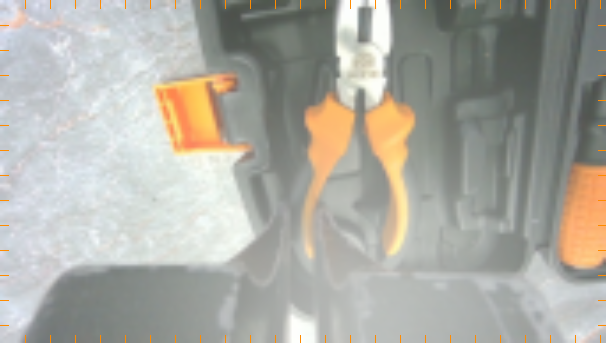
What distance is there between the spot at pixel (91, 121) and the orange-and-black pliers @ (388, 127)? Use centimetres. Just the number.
15.1
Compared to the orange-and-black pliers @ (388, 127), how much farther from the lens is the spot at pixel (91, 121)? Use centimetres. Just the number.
4.8
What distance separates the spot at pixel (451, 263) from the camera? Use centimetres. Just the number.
19.7
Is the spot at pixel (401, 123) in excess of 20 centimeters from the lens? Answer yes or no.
No.
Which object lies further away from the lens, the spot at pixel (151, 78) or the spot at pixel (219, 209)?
spot at pixel (219, 209)
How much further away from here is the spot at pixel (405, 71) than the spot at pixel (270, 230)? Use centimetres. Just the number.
4.7
